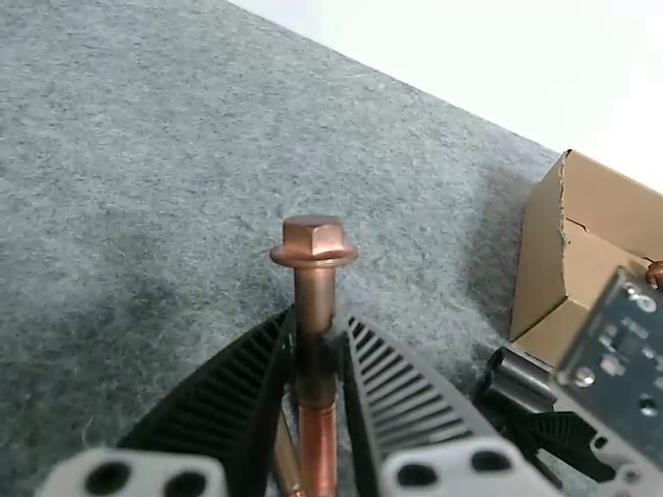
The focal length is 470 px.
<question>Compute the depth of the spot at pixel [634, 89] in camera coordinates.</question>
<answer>397 mm</answer>
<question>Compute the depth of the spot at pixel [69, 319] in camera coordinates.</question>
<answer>204 mm</answer>
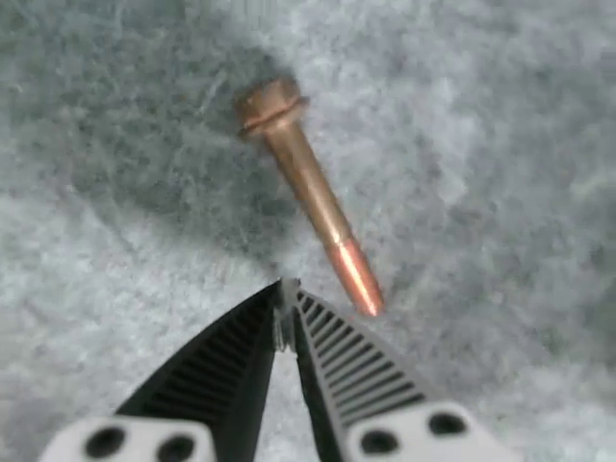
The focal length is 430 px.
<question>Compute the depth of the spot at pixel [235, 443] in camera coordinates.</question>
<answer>82 mm</answer>
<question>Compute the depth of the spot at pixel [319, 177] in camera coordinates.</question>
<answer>119 mm</answer>
